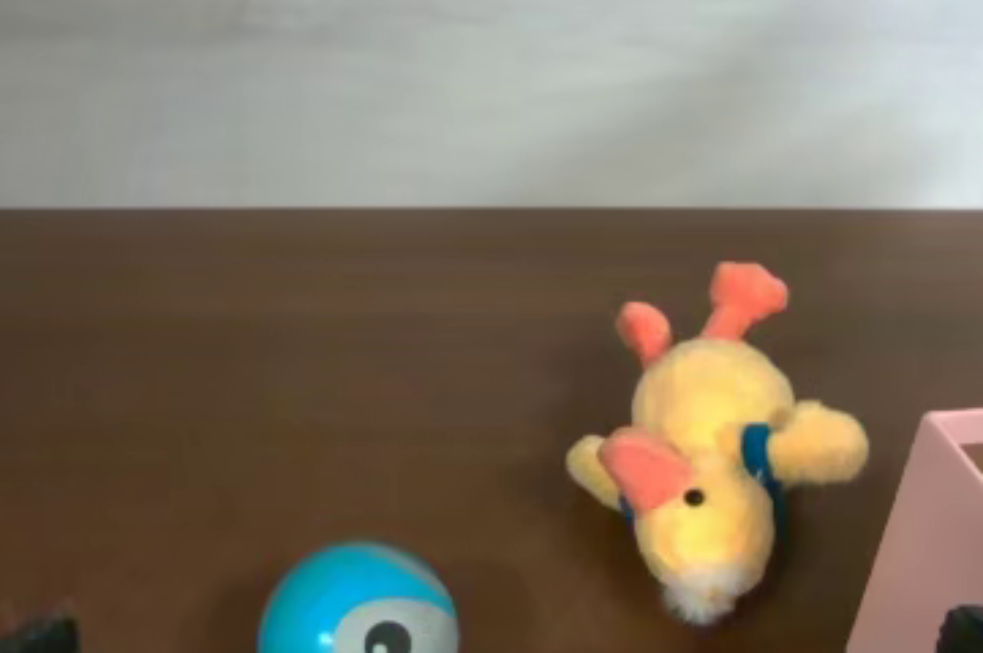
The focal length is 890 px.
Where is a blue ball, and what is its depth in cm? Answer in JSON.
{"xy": [358, 635], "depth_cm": 24.0}
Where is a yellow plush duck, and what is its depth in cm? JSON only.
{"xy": [725, 442], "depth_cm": 32.7}
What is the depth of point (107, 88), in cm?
56.6
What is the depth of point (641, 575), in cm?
33.2
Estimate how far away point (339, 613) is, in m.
0.24
